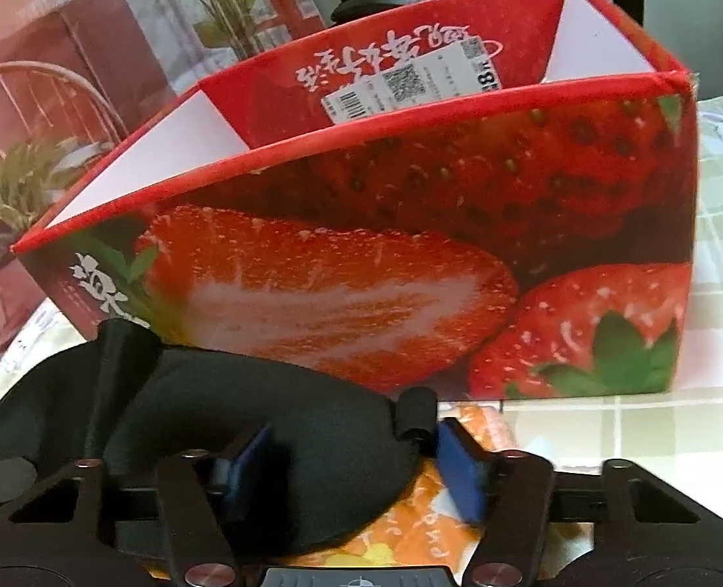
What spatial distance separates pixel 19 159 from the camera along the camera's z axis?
1.683 ft

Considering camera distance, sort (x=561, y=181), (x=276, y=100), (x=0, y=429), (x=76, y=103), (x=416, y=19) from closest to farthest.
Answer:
(x=561, y=181) → (x=0, y=429) → (x=416, y=19) → (x=276, y=100) → (x=76, y=103)

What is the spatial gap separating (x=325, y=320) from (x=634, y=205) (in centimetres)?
11.7

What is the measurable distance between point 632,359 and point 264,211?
0.14 meters

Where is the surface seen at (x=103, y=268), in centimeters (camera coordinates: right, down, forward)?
(-11.8, -1.3, 20.2)

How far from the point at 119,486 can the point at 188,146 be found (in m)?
0.32

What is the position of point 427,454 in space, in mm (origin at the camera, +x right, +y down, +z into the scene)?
(18, 43, 126)

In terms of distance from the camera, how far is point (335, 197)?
0.14 metres

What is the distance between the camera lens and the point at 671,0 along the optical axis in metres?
0.79

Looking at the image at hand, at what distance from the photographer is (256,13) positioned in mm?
786

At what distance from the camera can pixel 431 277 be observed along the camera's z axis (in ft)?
0.52

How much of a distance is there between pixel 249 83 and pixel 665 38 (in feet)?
3.44

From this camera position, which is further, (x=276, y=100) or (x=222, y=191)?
(x=276, y=100)

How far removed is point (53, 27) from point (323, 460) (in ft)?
2.31

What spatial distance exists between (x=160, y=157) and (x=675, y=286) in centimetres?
32.3

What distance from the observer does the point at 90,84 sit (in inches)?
22.70

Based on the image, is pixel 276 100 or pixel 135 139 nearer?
pixel 135 139

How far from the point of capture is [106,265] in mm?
199

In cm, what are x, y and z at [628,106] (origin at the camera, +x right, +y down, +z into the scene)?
(6.5, -4.6, 10.0)

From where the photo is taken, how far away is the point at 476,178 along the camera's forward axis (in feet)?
0.42

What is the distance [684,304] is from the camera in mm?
137

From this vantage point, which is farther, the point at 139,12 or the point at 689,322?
the point at 139,12

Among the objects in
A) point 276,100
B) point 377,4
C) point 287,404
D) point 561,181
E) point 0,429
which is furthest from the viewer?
point 377,4
